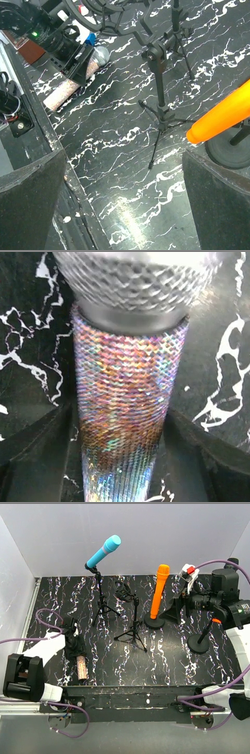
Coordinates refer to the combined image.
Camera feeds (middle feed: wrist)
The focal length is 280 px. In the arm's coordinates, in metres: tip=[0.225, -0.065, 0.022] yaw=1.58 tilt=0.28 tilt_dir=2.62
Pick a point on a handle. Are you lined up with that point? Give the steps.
Handle: pixel (124, 418)
Spot straight below the gripper: (116, 411)
Offset right in the picture ≈ -0.001 m
Offset up in the picture ≈ 0.025 m (as if seen from straight overhead; perspective puts the point's pixel below the landing spot)
Picture right, in the arm's axes = (cos(yaw), sin(yaw)) = (cos(1.58), sin(1.58)) = (-0.009, 1.000)
Picture up, in the arm's axes = (-sin(yaw), cos(yaw)) = (-1.000, -0.009)
Move = offset right · picture right + offset up · picture up = -0.001 · (-0.009, 1.000) + 0.025 · (-1.000, -0.009) = (-0.025, -0.001) m
Target = tip + move = (0.225, -0.065) + (-0.025, -0.001) = (0.200, -0.066) m
Distance to move = √((-0.025)² + (-0.001)²) = 0.025 m
Lined up (within 0.02 m)? 0.025 ≥ 0.02, so no
